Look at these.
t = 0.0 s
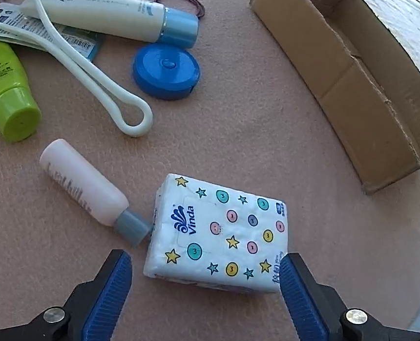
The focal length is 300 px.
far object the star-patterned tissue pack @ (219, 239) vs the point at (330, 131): the point at (330, 131)
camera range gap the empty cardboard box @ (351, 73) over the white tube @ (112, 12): 3.6 cm
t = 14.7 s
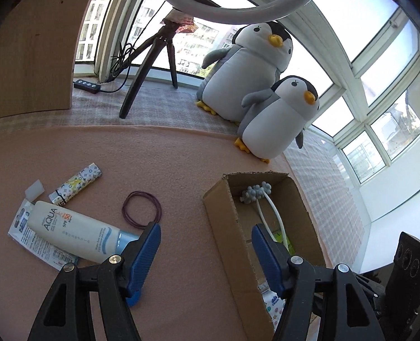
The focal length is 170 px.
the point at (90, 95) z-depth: 26.7 cm
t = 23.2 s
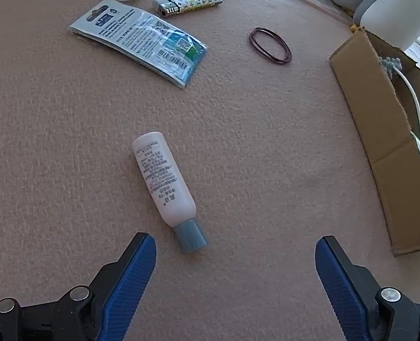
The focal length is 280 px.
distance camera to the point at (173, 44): 21.2 cm
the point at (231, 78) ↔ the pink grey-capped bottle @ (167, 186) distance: 12.4 cm
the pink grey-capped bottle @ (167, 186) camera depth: 15.2 cm
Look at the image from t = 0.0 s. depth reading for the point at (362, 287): 20.3 cm
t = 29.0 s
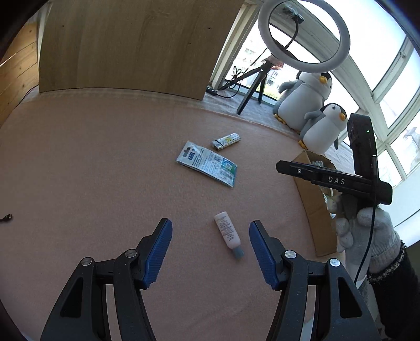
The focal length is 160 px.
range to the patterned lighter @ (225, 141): 33.7 cm
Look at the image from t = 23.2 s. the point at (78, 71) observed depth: 17.7 cm
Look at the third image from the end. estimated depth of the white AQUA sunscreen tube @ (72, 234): 12.2 cm
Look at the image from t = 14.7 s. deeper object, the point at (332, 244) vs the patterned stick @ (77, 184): the point at (332, 244)
